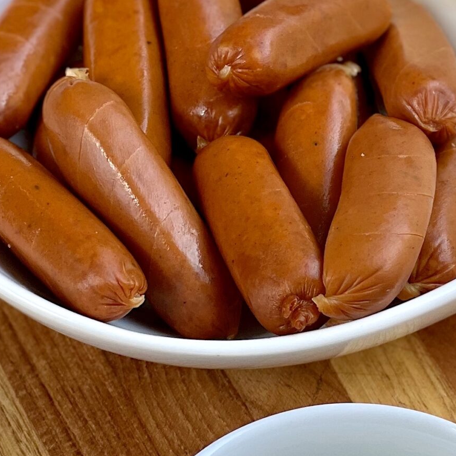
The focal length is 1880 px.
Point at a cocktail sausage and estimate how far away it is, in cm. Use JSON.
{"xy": [140, 206], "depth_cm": 40.2}
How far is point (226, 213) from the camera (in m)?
0.405
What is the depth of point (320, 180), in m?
0.418
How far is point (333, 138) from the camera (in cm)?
42.2
